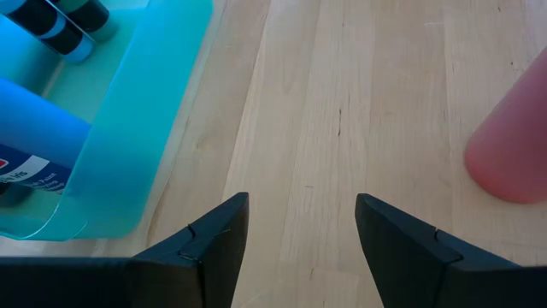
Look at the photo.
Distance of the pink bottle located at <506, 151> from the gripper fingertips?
The gap is 9.8 centimeters.

